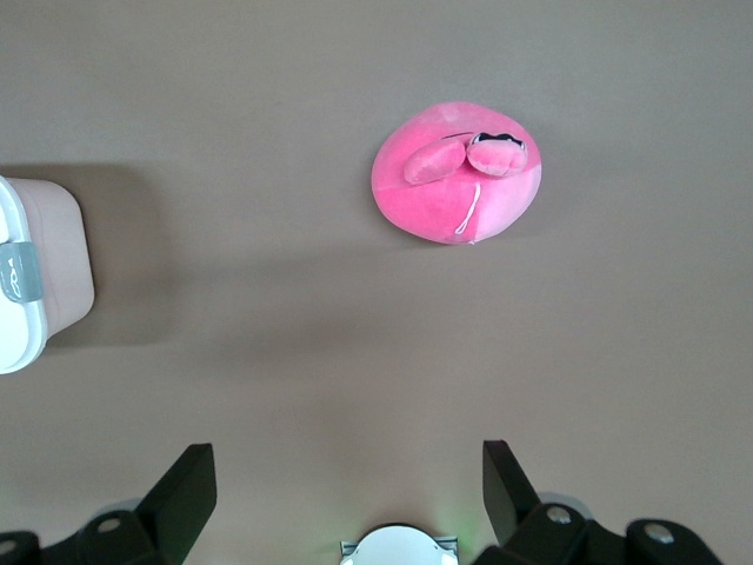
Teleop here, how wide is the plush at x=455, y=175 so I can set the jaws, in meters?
In reality, the plush at x=455, y=175 is 0.170m wide.
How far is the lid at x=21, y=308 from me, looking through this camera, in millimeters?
The lid at x=21, y=308 appears at a camera distance of 493mm.
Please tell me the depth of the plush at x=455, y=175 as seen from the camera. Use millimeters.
Looking through the camera, the plush at x=455, y=175 is about 444mm away.
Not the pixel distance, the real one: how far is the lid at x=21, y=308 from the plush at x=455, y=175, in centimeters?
The lid at x=21, y=308 and the plush at x=455, y=175 are 48.7cm apart.
